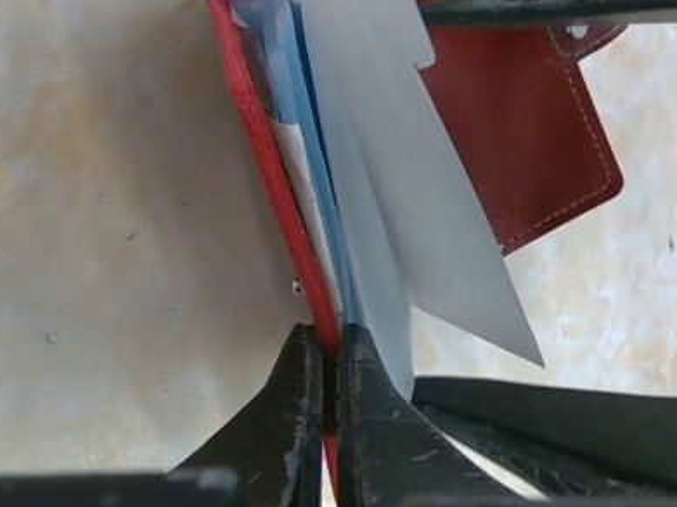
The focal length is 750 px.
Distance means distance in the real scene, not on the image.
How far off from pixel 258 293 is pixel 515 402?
0.069 meters

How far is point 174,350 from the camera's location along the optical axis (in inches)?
7.05

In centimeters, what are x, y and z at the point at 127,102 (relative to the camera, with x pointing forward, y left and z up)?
(16.7, 4.8, 3.4)

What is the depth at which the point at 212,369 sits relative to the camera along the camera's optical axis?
0.186 metres

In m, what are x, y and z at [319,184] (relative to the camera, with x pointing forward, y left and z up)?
(0.130, 0.003, 0.012)

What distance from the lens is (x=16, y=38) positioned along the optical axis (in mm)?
151

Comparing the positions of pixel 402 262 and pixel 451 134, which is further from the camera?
pixel 451 134

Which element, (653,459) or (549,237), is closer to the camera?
(653,459)

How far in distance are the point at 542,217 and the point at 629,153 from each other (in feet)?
0.457

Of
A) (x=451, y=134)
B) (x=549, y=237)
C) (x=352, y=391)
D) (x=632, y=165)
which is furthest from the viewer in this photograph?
(x=632, y=165)

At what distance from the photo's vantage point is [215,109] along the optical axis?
0.599 ft

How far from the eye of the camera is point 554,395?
0.182m

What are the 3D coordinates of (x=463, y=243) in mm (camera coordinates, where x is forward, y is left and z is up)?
(159, -26, 2)

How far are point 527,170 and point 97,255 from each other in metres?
0.109

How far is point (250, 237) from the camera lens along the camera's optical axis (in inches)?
7.54

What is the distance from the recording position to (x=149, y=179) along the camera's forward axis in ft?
0.565

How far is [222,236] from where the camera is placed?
18.6 cm

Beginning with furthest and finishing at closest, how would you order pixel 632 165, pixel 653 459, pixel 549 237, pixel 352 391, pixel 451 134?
pixel 632 165, pixel 549 237, pixel 451 134, pixel 653 459, pixel 352 391

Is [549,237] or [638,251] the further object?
[638,251]

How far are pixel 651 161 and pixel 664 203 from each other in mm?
22

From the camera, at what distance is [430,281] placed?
0.533 ft

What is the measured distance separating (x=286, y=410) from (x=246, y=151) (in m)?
0.103
